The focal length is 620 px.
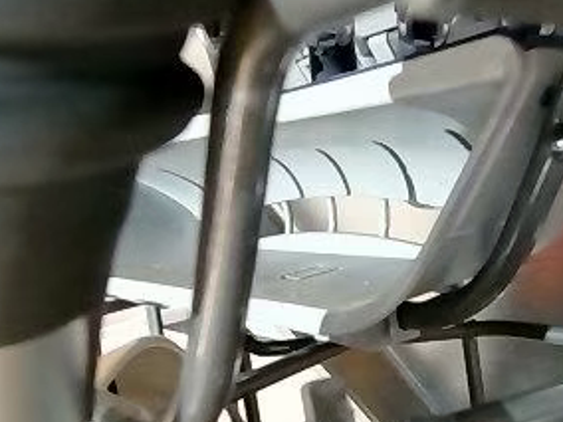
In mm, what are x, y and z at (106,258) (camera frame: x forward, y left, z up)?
(98, 26, -7)

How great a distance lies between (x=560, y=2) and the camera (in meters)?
0.075

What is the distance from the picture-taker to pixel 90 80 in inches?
2.82

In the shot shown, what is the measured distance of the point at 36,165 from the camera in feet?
0.308

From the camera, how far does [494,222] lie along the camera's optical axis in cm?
14.7

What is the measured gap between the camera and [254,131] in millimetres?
74

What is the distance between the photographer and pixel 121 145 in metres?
0.077

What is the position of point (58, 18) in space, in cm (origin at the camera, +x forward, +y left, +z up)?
(8.3, 2.7, 2.4)

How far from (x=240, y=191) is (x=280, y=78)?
0.022 m

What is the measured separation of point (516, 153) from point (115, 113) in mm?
88

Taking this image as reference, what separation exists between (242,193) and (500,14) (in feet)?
0.130

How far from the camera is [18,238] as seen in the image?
85 mm

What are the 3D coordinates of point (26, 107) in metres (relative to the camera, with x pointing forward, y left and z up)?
(0.083, 0.032, 0.013)

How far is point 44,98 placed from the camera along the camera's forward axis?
0.264ft

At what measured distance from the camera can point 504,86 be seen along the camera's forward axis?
0.120 metres
